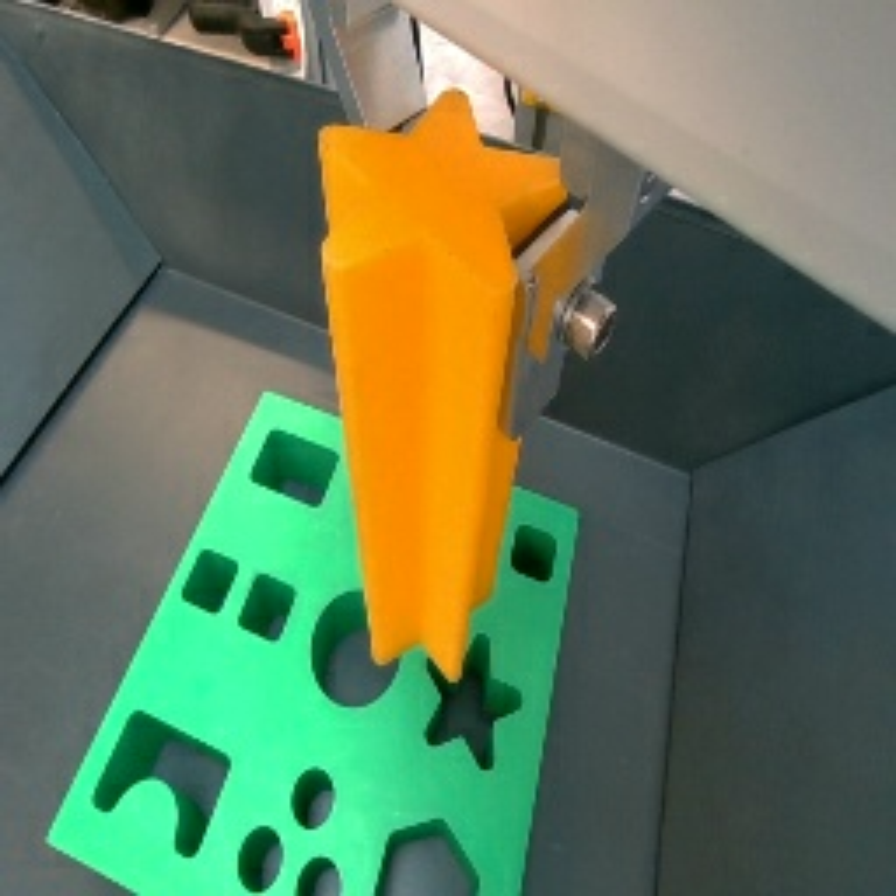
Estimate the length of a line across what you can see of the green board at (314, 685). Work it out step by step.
Physical size ≈ 22.6 cm
Edge pixels: (154, 623), (536, 771)
Size in pixels = √((536 − 154)² + (771 − 623)²) = 410 px
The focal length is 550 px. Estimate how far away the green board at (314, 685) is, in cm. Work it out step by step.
Distance from the camera = focal length × physical size / size in pixels = 550 × 22.6 / 410 = 30.3 cm
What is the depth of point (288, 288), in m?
0.48
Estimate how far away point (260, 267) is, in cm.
48.2
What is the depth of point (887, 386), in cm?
34.4
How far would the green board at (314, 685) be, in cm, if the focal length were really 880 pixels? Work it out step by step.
Distance from the camera = focal length × physical size / size in pixels = 880 × 22.6 / 410 = 48.5 cm
